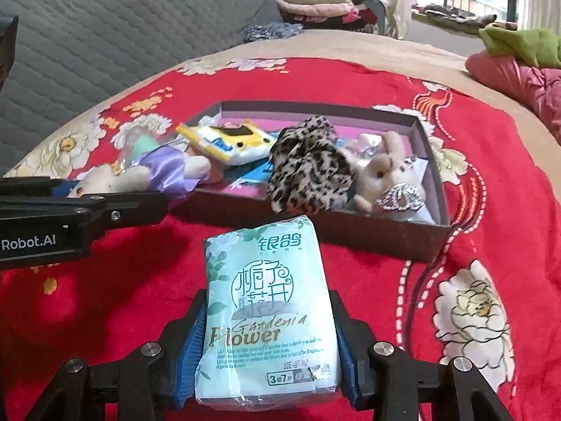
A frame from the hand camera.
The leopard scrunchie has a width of 0.06 meters.
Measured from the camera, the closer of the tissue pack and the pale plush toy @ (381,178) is the tissue pack.
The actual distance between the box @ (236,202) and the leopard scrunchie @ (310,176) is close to 0.06 meters.
